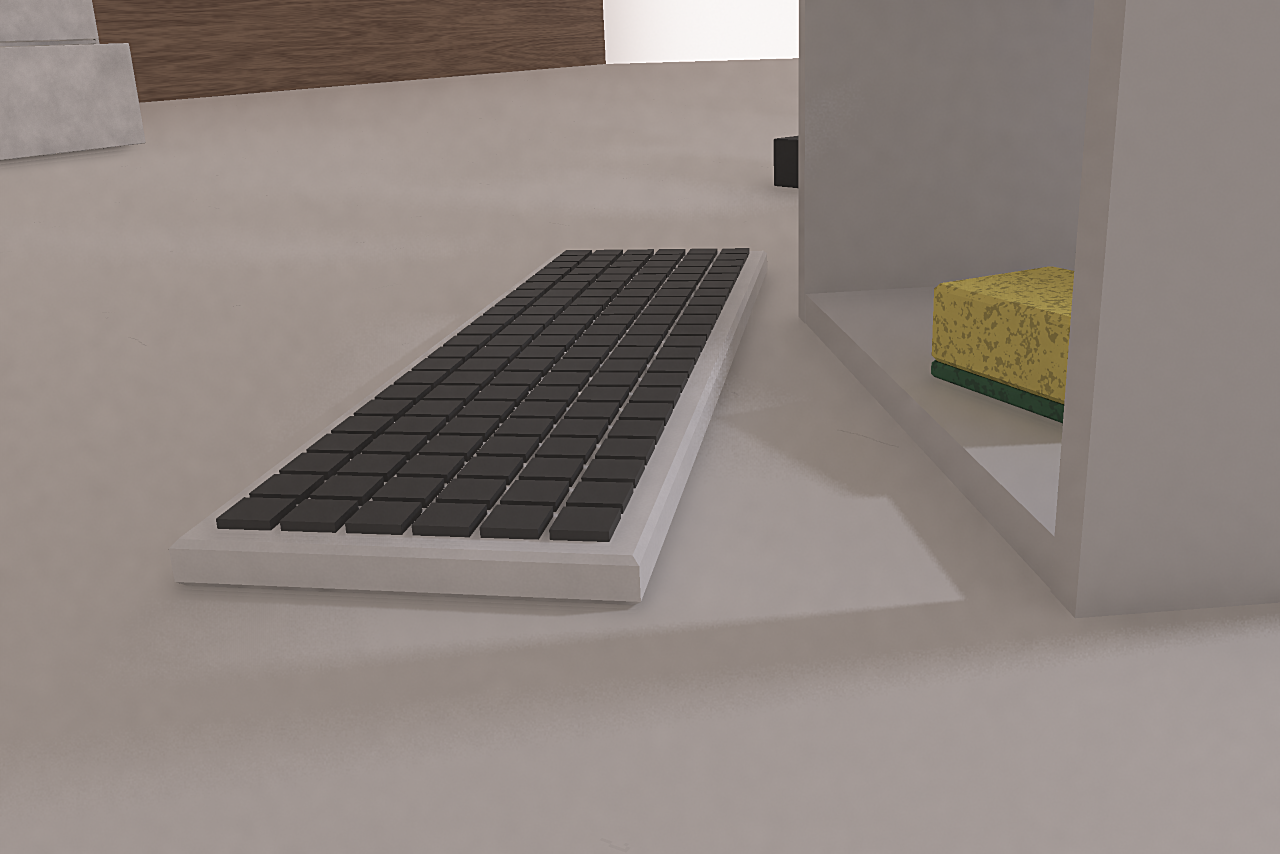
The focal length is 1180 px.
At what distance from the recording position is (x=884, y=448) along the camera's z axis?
40.7 centimetres

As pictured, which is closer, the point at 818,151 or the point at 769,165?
the point at 818,151

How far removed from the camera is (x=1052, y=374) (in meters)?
0.378

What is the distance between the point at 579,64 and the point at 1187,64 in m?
5.803

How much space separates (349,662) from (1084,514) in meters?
0.178

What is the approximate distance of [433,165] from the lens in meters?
1.411

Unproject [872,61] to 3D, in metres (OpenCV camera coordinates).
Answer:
(0.108, -0.169, 0.546)

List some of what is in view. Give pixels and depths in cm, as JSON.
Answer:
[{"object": "keyboard", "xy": [507, 445], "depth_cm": 37.4}]

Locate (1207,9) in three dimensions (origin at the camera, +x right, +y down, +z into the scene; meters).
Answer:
(0.117, -0.086, 0.244)

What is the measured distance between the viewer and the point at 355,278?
0.746m

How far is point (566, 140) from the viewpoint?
167.0 cm

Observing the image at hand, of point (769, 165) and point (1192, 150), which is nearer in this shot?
point (1192, 150)

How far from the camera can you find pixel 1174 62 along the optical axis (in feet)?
0.809

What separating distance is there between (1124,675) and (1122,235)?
9.7cm

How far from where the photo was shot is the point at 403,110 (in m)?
2.608

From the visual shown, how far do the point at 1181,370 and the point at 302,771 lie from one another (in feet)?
0.692

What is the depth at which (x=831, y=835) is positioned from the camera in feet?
0.701

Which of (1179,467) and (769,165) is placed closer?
(1179,467)
